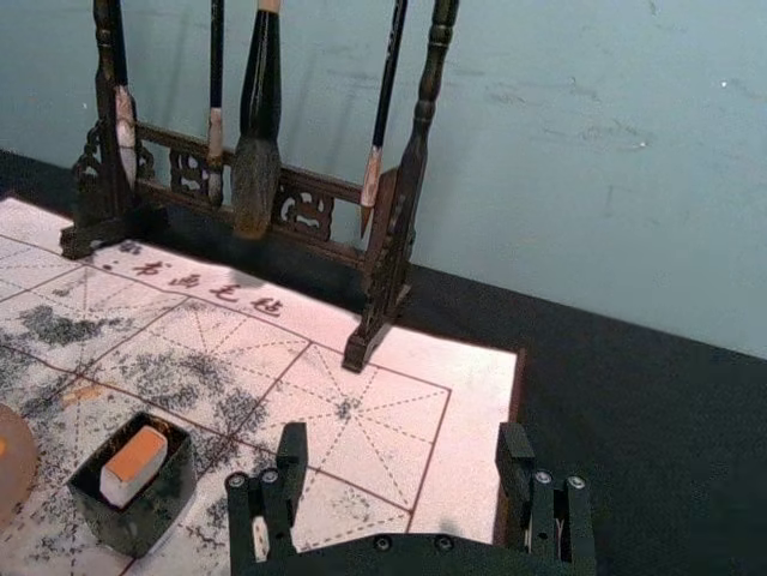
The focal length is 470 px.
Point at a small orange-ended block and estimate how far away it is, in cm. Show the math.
Location: (136, 466)
Edge pixels: (117, 450), (149, 482)
Size in the image = √((149 - 117)² + (482 - 450)²) = 45 px
Physical size ≈ 1.7 cm
Distance from the camera = focal length × physical size / size in the image = 470 × 1.7 / 45 = 17.8 cm
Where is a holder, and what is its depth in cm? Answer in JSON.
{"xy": [143, 509], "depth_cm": 17.6}
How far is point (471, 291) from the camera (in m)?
0.43
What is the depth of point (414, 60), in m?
0.40
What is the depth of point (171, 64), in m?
0.46
